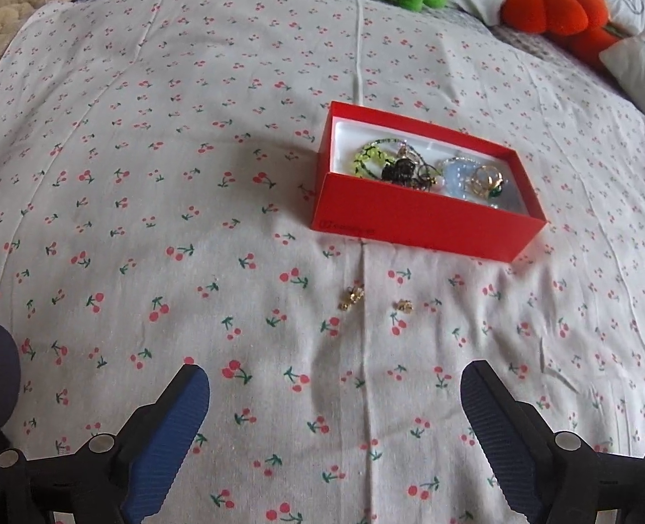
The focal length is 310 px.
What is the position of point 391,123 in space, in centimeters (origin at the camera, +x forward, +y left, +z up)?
(29.5, -5.9, 11.9)

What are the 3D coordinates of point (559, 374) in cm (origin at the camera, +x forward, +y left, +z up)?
(22.5, -17.8, -8.6)

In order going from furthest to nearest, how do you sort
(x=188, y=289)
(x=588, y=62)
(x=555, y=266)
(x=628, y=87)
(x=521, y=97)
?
1. (x=588, y=62)
2. (x=628, y=87)
3. (x=521, y=97)
4. (x=555, y=266)
5. (x=188, y=289)

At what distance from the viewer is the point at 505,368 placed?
0.231m

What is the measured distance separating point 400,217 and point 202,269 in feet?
0.469

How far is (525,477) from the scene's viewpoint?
6.4cm

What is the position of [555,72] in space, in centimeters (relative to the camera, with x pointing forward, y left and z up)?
(52.3, -43.6, 36.1)

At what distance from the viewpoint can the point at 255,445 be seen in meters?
0.179

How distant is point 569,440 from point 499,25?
1.023 m

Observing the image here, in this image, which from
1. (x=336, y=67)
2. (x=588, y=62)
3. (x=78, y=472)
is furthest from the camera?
(x=588, y=62)

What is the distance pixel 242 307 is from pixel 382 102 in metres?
0.283

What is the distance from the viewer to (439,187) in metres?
0.273

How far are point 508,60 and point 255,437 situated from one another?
0.634 m

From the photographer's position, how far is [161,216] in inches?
10.08

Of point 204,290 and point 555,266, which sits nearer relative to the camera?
point 204,290

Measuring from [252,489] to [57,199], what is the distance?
272mm

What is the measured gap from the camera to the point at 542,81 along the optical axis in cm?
49.7

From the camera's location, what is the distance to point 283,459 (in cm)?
17.7

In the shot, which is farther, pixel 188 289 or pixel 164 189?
pixel 164 189

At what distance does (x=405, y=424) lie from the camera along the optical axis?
0.197 m

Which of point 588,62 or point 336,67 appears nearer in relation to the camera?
point 336,67

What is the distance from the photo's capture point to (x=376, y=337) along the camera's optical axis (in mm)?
233

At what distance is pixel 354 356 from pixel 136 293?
14.8cm
